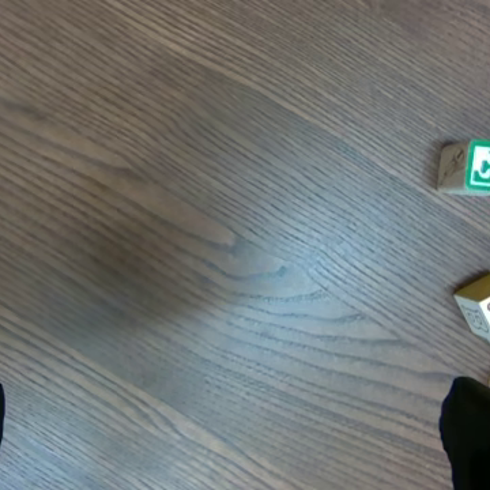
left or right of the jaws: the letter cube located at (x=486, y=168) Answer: I'm going with right.
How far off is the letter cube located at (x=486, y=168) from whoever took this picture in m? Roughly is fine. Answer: Estimated at 0.26 meters.
